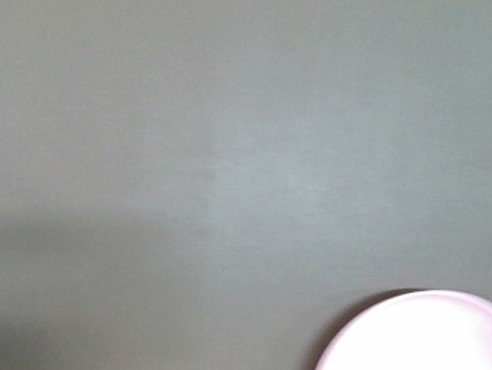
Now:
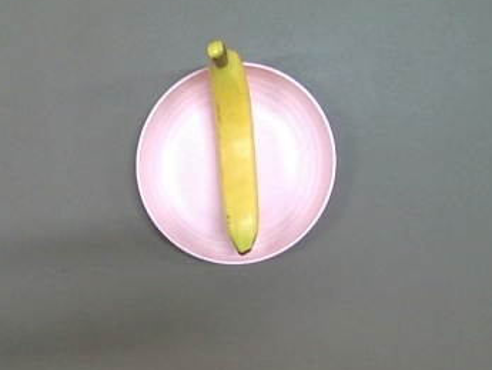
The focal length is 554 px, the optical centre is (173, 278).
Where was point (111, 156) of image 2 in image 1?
[277, 366]
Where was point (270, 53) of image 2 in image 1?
[478, 279]
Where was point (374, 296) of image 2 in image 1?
out of view
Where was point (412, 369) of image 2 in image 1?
out of view
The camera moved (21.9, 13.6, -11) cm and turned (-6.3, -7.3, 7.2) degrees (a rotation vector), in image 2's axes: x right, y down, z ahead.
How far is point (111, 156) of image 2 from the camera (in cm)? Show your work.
In image 1: (277, 366)
Lens distortion: small
Without the rotation = (277, 366) rotated by (6.3, 7.3, -7.2) degrees = (357, 288)
Parallax in x = 357 - 111 = 246 px
Pixels from centre = 357 - 173 = 184 px
Depth = (focal length * move right - pixels from centre * move ahead) / parallax = (554 * 21.9 - 184 * (-11)) / 246 = (12132.6 - (-2024)) / 246 = 14156.6 / 246 = 57.5 cm
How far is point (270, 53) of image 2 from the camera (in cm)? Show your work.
In image 1: (478, 279)
Lens distortion: small
Without the rotation = (478, 279) rotated by (6.3, 7.3, -7.2) degrees = (575, 169)
Parallax in x = 575 - 270 = 305 px
Pixels from centre = 575 - 173 = 402 px
Depth = (focal length * move right - pixels from centre * move ahead) / parallax = (554 * 21.9 - 402 * (-11)) / 305 = (12132.6 - (-4422)) / 305 = 16554.6 / 305 = 54.3 cm
